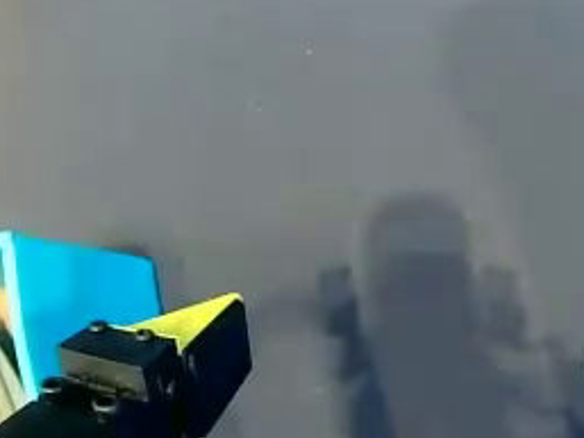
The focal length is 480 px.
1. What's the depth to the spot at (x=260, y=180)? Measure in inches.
It's 13.2 inches away.
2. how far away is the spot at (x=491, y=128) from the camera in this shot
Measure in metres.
0.298 metres from the camera.
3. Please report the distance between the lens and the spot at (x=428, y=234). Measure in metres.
0.301 metres.
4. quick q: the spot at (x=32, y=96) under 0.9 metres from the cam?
Yes
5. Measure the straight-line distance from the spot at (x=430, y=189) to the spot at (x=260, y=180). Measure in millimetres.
My estimate is 117 millimetres.
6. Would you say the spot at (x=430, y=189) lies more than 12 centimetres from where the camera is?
Yes
